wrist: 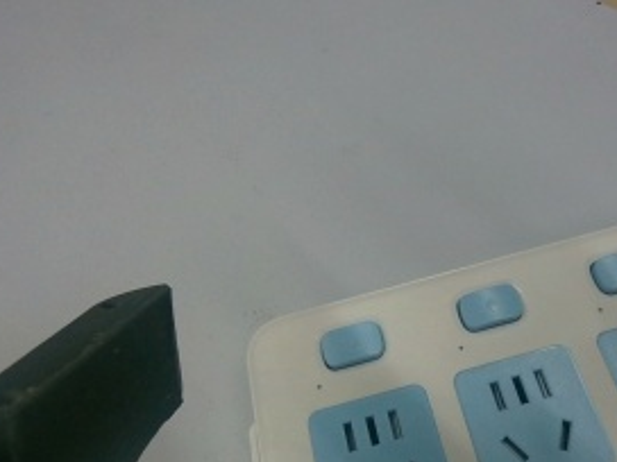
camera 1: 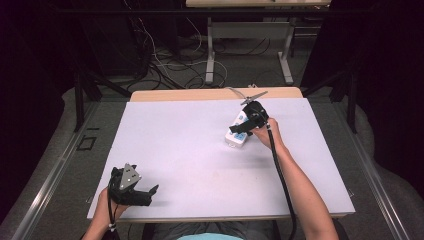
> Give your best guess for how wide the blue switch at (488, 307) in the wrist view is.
1.1cm.
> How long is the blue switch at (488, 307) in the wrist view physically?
1.9cm.
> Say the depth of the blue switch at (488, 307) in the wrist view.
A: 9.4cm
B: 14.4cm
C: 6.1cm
B
